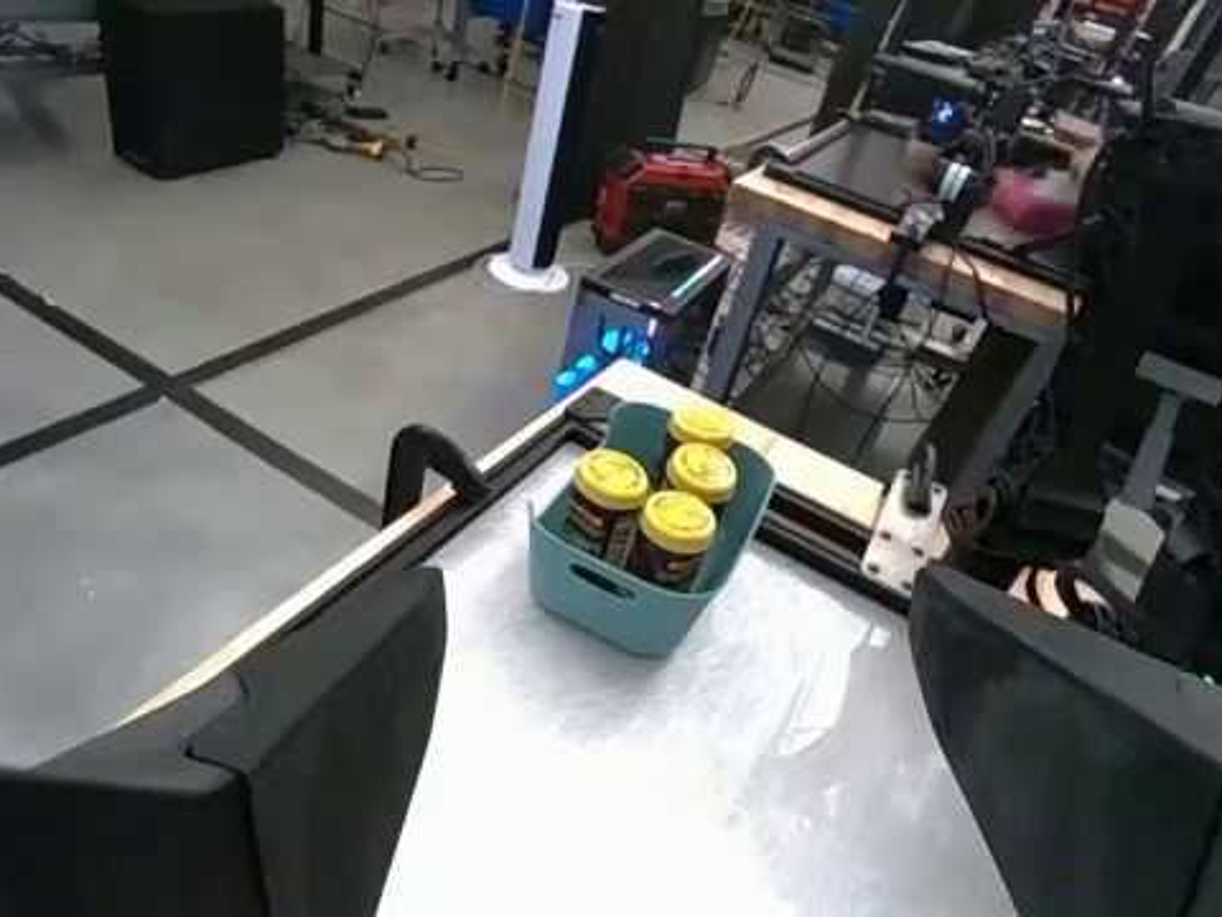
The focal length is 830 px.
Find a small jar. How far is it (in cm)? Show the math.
Pixel: (609, 482)
Opposite edges: (589, 554), (620, 454)
Size in the image = sqrt((620 - 589)^2 + (554 - 454)^2) = 105 px
Actual size ≈ 7.1 cm
Distance from the camera = focal length * actual size / size in the image = 830 * 7.1 / 105 = 56.1 cm
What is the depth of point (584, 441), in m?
0.77
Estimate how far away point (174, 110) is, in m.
2.95
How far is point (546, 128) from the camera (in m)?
2.79
